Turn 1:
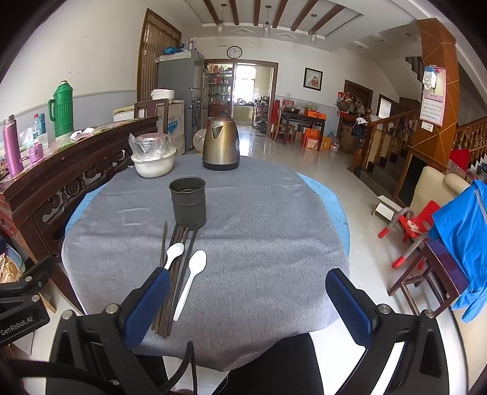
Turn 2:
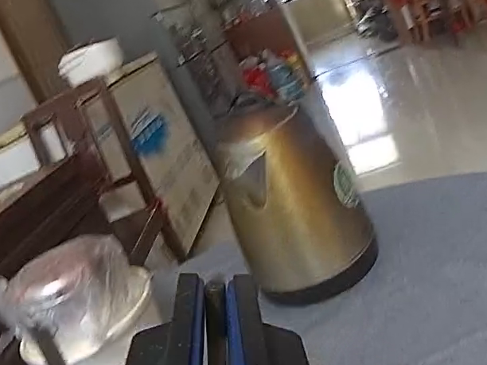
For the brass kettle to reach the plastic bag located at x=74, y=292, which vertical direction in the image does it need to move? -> Down.
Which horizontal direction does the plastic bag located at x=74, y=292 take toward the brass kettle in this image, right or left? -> Right.
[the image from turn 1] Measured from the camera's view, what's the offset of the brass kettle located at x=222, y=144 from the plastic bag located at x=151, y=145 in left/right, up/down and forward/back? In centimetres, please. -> Right by 24.8 cm, up by 1.7 cm, forward by 9.0 cm.
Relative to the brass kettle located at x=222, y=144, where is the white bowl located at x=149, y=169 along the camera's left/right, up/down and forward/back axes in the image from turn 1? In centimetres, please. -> Left by 25.9 cm, down by 9.8 cm, back by 6.6 cm.
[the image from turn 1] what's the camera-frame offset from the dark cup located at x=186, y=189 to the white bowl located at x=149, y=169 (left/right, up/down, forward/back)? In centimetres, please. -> Left by 22.1 cm, up by 10.9 cm, forward by 20.8 cm.
